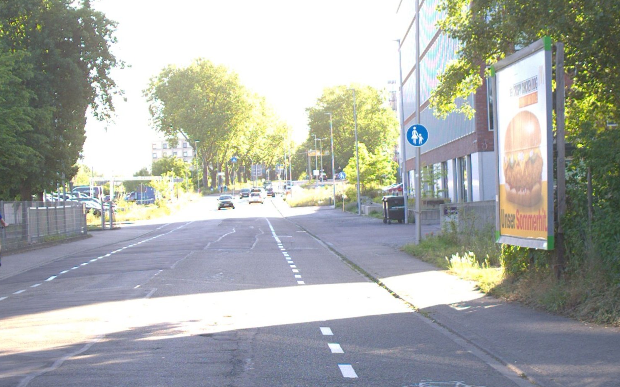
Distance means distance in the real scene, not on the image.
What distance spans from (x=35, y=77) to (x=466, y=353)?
3536 centimetres

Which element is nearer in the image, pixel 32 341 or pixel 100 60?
pixel 32 341

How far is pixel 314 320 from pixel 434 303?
14.8 feet

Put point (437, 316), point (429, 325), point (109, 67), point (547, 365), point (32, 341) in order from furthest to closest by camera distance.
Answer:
point (109, 67) → point (437, 316) → point (429, 325) → point (32, 341) → point (547, 365)

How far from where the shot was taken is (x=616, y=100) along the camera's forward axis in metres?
20.5

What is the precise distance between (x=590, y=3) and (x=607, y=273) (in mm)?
4676

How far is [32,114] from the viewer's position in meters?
46.8

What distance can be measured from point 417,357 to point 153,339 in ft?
10.3

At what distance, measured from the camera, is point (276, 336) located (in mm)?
16394

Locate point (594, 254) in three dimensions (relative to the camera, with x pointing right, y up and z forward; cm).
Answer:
(362, -78, 1825)

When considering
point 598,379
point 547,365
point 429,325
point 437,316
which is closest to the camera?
point 598,379

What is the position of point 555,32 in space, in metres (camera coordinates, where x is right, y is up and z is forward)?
(3.42, 2.23, 20.03)

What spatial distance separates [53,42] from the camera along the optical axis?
173 feet

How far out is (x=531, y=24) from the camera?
2053 cm

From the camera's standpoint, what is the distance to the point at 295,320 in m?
18.8

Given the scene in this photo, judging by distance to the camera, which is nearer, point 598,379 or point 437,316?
point 598,379

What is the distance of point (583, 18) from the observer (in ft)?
65.3

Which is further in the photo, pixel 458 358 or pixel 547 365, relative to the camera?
pixel 458 358

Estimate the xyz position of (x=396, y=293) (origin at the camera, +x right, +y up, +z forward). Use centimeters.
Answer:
(157, -181, 2602)

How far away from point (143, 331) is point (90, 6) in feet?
133

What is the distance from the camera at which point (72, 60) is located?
52.4 meters

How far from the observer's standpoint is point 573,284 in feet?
62.2

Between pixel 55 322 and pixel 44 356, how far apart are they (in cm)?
433
